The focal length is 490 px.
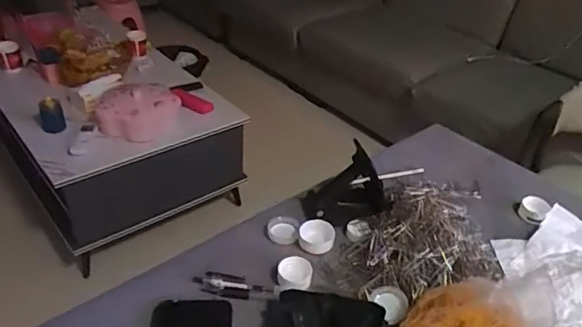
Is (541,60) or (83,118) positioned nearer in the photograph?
(83,118)

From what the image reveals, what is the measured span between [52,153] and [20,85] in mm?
390

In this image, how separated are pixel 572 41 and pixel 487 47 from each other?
322mm

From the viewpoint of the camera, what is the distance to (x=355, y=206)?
0.68 m

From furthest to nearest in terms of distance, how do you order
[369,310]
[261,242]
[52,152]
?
[52,152] → [261,242] → [369,310]

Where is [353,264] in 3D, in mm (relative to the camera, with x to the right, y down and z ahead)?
(75, 122, 593)

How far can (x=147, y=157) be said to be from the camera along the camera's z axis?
4.413ft

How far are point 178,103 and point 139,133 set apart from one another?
6.33 inches

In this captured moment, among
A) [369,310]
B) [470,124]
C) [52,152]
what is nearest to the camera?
[369,310]

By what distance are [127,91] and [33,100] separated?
31.6 cm

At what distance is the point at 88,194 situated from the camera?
52.94 inches

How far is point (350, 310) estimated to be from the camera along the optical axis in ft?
1.69

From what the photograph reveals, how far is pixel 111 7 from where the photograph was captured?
102.64 inches

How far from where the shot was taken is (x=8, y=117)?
1.44 metres

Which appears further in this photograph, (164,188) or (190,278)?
(164,188)

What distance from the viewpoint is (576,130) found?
1336mm

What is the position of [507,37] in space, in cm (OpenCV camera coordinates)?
(91.1, -52.9, 206.8)

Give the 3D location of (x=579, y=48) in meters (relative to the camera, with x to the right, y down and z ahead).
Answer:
(1.131, -0.451, 1.922)

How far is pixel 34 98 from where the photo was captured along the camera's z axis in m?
1.47

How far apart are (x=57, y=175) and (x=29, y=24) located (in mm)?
825

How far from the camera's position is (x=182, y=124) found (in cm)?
144.2

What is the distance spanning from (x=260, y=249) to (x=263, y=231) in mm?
28

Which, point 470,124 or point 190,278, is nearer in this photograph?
point 190,278
